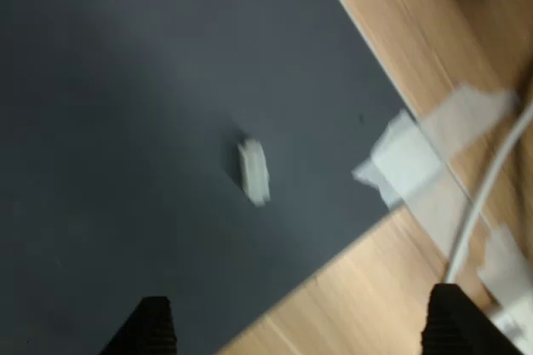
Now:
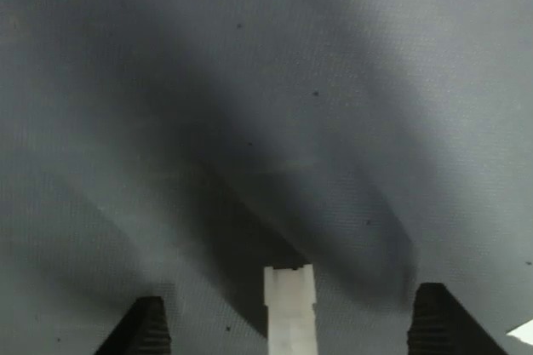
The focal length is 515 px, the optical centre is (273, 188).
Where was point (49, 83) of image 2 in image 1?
[129, 78]
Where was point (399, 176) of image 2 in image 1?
[271, 114]
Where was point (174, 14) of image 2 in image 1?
[178, 51]
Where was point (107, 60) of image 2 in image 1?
[152, 69]
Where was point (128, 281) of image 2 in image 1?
[156, 172]
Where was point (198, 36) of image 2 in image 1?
[188, 59]
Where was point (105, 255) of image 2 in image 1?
[146, 158]
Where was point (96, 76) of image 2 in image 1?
[148, 75]
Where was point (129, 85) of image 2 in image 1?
[160, 79]
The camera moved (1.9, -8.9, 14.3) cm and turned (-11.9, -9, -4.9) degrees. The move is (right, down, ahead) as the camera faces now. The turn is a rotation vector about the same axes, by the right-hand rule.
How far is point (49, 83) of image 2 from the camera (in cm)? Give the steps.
Match in image 1: (129, 78)
Lens distortion: small
Corrected for the turn = (129, 78) rotated by (11.9, 9, 4.9) degrees = (221, -45)
Parallax in x = 221 - 49 = 172 px
Pixels from centre = 221 - 273 = -52 px
Depth = (focal length · move right - pixels from centre · move ahead) / parallax = (515 · 1.9 - (-52) · 14.3) / 172 = (978.5 - (-743.6)) / 172 = 1722.1 / 172 = 10.0 cm
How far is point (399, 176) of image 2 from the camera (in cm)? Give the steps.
Match in image 1: (271, 114)
Lens distortion: small
Corrected for the turn = (271, 114) rotated by (11.9, 9, 4.9) degrees = (366, 2)
Parallax in y = 2 - 176 = -174 px
Pixels from centre = 2 - 188 = -186 px
Depth = (focal length · move down - pixels from centre · move ahead) / parallax = (515 · (-8.9) - (-186) · 14.3) / (-174) = (-4583.5 - (-2659.8)) / (-174) = -1923.7 / (-174) = 11.1 cm
